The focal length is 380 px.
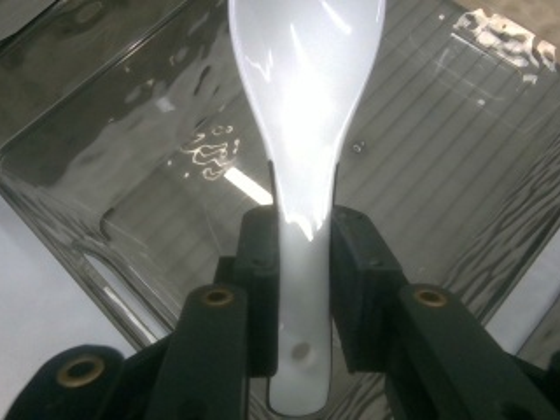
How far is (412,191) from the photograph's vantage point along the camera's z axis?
0.203m

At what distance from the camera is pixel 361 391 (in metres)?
0.163

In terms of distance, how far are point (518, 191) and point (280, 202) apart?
16.3cm

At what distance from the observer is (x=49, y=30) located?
0.495 feet

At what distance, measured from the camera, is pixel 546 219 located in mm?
123

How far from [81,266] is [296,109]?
90 millimetres

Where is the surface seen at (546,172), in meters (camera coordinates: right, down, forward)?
(0.132, -0.019, 0.191)

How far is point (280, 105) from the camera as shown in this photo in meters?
0.085

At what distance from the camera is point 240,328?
60 millimetres

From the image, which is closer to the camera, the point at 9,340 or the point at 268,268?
the point at 268,268

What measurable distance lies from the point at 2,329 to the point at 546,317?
0.265 m

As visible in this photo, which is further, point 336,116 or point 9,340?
point 9,340

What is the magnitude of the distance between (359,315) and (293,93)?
0.161ft

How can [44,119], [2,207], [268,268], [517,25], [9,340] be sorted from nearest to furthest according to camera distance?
[268,268], [44,119], [9,340], [2,207], [517,25]

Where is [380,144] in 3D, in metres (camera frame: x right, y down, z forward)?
(0.055, -0.036, 0.211)

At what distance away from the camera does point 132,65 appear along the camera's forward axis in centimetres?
14.8

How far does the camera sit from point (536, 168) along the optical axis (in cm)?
20.2

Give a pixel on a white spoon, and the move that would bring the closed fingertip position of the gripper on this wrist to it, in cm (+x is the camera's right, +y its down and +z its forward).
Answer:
(305, 79), offset (0.0, -3.6, -2.8)
